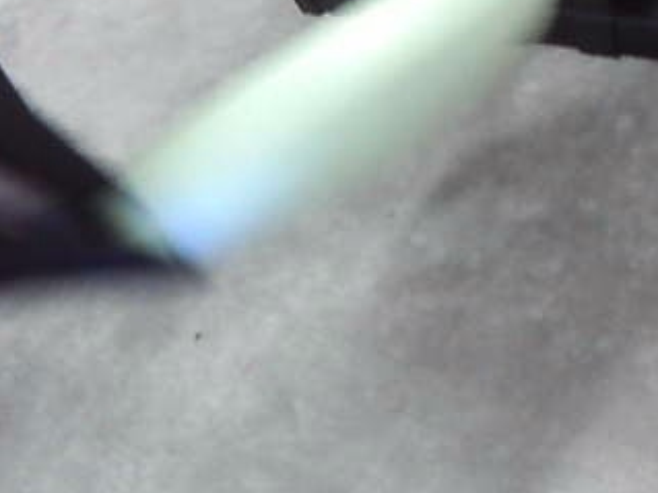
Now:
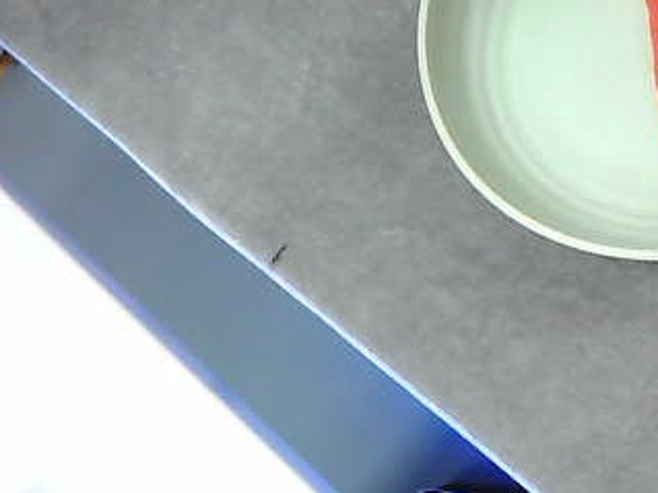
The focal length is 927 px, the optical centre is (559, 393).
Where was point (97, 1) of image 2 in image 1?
out of view
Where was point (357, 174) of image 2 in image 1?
out of view
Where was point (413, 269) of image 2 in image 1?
out of view
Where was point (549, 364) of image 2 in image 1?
out of view
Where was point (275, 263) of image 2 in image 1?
out of view
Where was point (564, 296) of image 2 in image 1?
out of view
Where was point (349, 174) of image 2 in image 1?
out of view
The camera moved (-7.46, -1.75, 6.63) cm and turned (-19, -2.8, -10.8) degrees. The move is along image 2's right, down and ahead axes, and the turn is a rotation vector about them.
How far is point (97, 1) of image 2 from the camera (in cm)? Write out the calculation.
Match in image 1: out of view, so can't triangulate
Depth ≈ 43.4 cm
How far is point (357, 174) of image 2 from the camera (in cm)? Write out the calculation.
Match in image 1: out of view, so can't triangulate
Depth ≈ 37.6 cm
